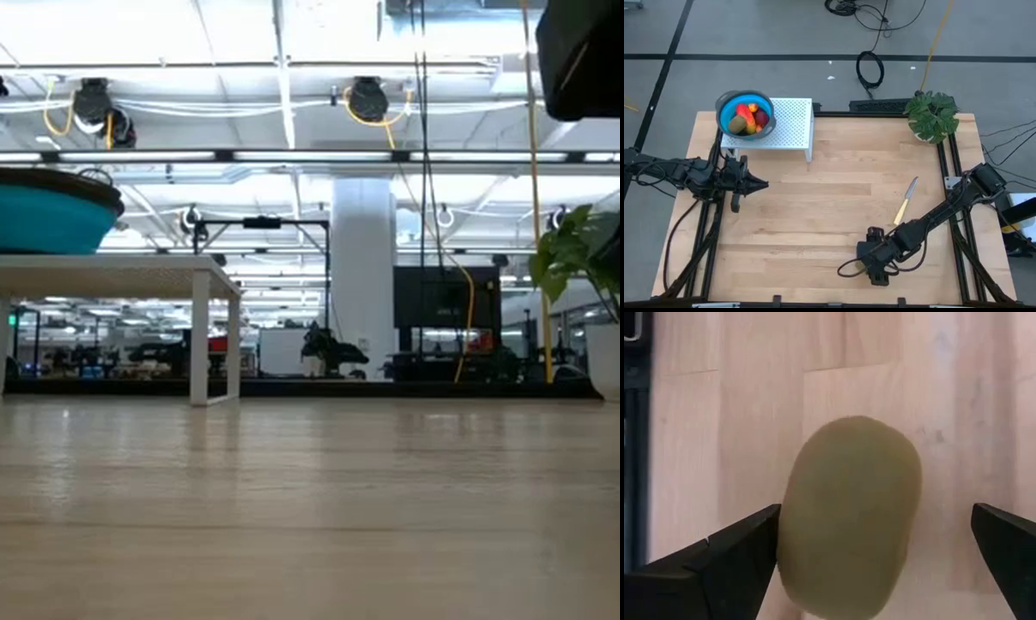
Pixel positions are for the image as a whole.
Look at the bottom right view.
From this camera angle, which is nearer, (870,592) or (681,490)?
(870,592)

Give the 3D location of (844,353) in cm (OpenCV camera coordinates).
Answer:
(0.7, -5.4, 13.1)

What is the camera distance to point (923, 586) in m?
0.118

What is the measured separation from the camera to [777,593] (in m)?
0.139

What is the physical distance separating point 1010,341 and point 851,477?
0.091m

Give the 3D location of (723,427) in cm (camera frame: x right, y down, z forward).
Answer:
(-5.6, -2.0, 15.0)

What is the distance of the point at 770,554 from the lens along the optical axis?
0.094 m

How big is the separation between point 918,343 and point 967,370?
2.5cm

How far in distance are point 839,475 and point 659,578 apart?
2.07 inches

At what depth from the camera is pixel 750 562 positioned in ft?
0.265

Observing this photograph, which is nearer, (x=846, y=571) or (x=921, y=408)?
(x=846, y=571)

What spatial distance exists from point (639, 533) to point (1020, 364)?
0.699 feet

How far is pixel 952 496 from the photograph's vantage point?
115 millimetres

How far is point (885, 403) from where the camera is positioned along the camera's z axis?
0.410ft

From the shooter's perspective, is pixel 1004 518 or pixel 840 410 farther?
pixel 840 410

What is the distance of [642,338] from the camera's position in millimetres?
156

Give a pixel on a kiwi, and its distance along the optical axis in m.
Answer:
(849,516), 0.086 m

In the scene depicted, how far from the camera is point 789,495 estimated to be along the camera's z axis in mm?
94
